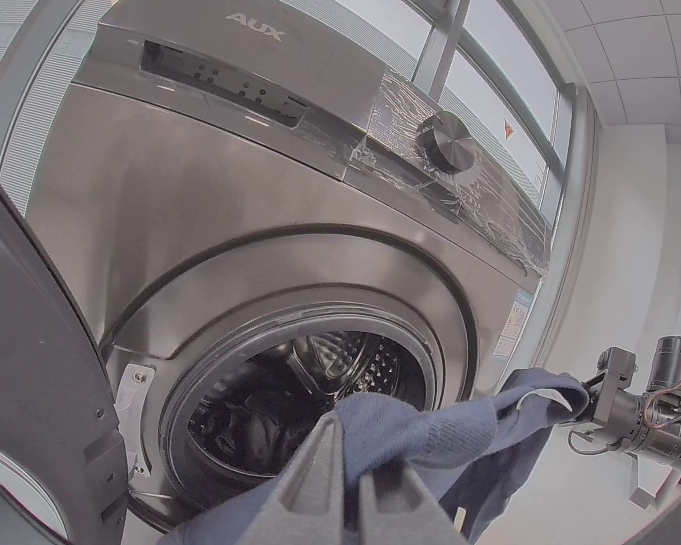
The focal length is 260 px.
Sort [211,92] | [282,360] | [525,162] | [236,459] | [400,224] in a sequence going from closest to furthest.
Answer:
[211,92] → [400,224] → [236,459] → [282,360] → [525,162]

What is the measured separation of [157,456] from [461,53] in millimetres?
1778

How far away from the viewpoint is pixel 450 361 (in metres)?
0.313

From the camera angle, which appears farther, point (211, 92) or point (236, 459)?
point (236, 459)

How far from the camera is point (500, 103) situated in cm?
127.8

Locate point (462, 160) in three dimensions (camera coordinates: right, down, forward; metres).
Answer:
(0.113, -0.105, 0.217)

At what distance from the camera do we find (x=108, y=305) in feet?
0.477

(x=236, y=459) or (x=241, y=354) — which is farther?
(x=236, y=459)

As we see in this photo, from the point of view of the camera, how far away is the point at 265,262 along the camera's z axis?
192 mm

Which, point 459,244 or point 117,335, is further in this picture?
point 459,244

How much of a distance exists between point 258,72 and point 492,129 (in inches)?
66.53

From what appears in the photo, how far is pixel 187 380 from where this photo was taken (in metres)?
0.181

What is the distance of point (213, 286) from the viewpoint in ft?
0.592

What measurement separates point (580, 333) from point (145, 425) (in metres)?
2.665

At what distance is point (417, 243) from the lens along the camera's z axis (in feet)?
0.773

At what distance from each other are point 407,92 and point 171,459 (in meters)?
0.401

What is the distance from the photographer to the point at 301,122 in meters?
0.168

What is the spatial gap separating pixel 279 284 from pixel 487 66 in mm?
1696

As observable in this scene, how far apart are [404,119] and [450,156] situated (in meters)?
0.053

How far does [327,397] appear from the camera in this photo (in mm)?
587

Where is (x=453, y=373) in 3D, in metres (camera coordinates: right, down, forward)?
(0.153, 0.137, 0.322)

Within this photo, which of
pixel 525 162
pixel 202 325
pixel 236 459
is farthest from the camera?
pixel 525 162

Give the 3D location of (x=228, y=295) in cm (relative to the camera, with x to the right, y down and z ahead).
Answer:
(-8.4, 1.7, 18.7)
